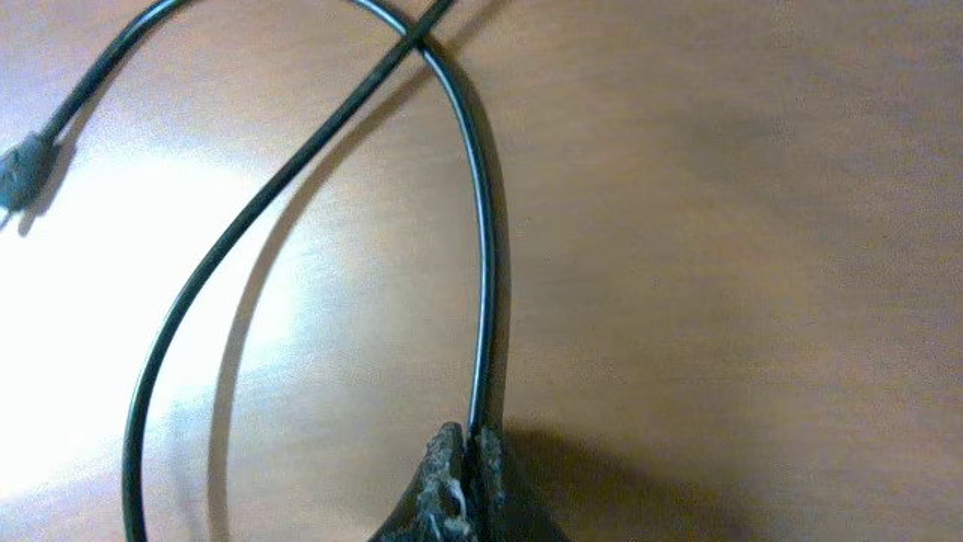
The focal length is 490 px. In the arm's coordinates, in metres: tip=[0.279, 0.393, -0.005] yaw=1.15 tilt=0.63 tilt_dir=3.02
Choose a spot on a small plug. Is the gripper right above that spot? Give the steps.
Small plug: at (27, 158)
Spot straight below the gripper: (482, 445)
Error right in the picture ≈ -0.131 m
Error up in the picture ≈ 0.072 m
Picture right, in the arm's axes = (cos(yaw), sin(yaw)) = (cos(1.15), sin(1.15)) = (0.408, 0.913)
Picture up, in the arm's axes = (-sin(yaw), cos(yaw)) = (-0.913, 0.408)
Move = error right × picture right + error up × picture up = -0.131 × (0.408, 0.913) + 0.072 × (-0.913, 0.408) = (-0.119, -0.090) m
New position = tip + move = (0.279, 0.393) + (-0.119, -0.090) = (0.160, 0.303) m
Distance to move = √((-0.119)² + (-0.090)²) = 0.149 m
Lined up (within 0.02 m)? 0.149 ≥ 0.02, so no
